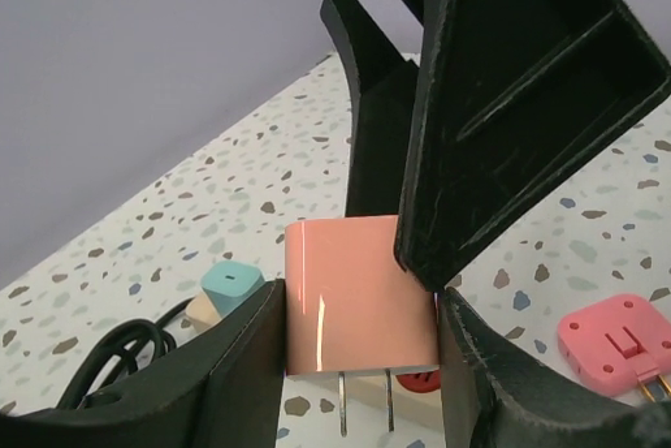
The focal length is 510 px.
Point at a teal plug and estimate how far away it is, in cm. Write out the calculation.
Location: (232, 280)
Endpoints: (211, 298), (249, 266)
Size in pixels = sqrt((249 - 211)^2 + (298 - 266)^2) = 50 px
Real size ≈ 3.2 cm
Depth = focal length * real size / size in pixels = 510 * 3.2 / 50 = 32.6 cm
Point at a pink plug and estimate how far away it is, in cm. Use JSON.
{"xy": [622, 345], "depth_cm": 30.8}
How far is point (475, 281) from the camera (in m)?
0.40
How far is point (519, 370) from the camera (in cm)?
8.5
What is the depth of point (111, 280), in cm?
49.0
